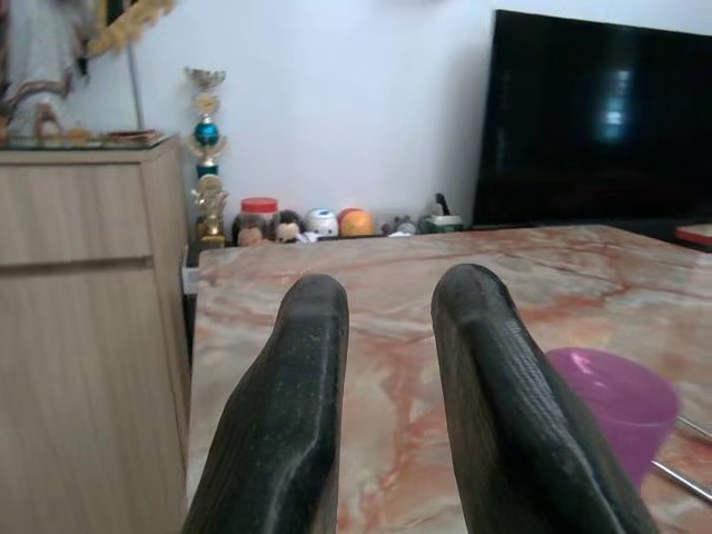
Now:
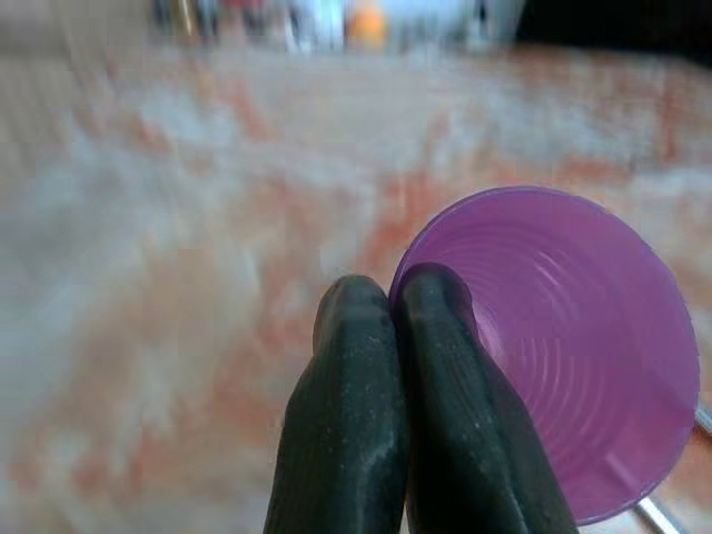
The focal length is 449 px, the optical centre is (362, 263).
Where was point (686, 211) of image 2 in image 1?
[652, 320]
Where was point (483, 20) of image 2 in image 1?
[445, 209]
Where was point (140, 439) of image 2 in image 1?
[362, 498]
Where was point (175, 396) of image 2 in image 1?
[370, 470]
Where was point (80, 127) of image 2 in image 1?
[205, 314]
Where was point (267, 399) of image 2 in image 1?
[432, 465]
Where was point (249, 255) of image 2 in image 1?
[372, 382]
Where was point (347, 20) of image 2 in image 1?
[340, 220]
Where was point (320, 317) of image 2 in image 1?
on the gripper
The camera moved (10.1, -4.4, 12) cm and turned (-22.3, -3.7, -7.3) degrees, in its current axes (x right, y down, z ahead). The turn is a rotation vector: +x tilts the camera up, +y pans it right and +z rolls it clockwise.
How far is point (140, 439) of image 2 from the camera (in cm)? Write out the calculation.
In image 1: (362, 498)
Lens distortion: small
Corrected for the turn = (362, 498) rotated by (22.3, 3.7, 7.3) degrees = (374, 305)
Parallax in x = 374 - 140 = 234 px
Pixels from centre = 374 - 362 = 12 px
Depth = (focal length * move right - pixels from centre * move ahead) / parallax = (449 * 10.1 - 12 * 12) / 234 = (4534.9 - 144) / 234 = 4390.9 / 234 = 18.8 cm
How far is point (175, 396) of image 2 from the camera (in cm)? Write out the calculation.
In image 1: (370, 470)
Lens distortion: small
Corrected for the turn = (370, 470) rotated by (22.3, 3.7, 7.3) degrees = (384, 284)
Parallax in x = 384 - 175 = 209 px
Pixels from centre = 384 - 362 = 22 px
Depth = (focal length * move right - pixels from centre * move ahead) / parallax = (449 * 10.1 - 22 * 12) / 209 = (4534.9 - 264) / 209 = 4270.9 / 209 = 20.4 cm
